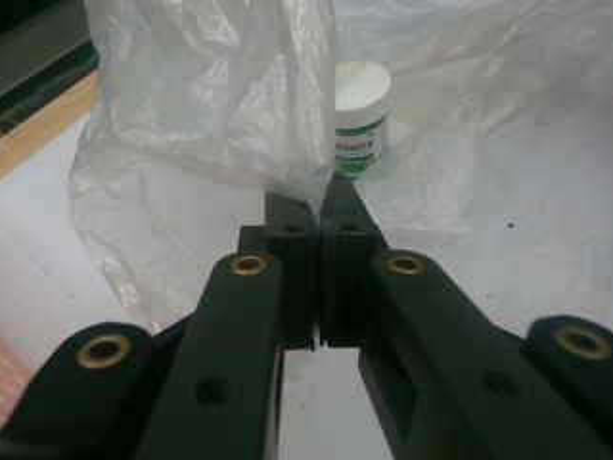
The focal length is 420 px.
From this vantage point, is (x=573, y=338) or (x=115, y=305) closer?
(x=573, y=338)

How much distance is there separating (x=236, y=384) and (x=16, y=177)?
0.34 metres

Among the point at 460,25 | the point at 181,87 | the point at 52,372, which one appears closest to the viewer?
the point at 52,372

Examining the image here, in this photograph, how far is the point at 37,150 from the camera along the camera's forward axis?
1.144 feet

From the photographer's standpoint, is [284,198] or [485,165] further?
[485,165]

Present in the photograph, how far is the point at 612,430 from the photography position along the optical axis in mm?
51

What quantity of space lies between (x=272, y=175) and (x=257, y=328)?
63 millimetres

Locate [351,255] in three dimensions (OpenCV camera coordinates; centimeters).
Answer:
(0.9, 0.5, 8.8)

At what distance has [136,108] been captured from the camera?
142mm

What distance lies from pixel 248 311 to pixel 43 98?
6.700 ft

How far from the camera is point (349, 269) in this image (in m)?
0.09

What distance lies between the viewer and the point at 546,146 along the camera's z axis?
0.23m

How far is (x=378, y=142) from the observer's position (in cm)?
21.8

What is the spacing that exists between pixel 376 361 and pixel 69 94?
0.43 metres

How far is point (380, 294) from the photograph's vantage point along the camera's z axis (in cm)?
7.6

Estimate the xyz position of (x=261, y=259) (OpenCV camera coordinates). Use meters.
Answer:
(-0.009, 0.006, 0.082)

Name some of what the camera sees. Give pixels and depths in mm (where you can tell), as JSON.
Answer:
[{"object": "bag", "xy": [202, 115]}, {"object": "jar", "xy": [361, 119], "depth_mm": 199}]

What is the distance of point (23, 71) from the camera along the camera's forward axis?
1.37 metres
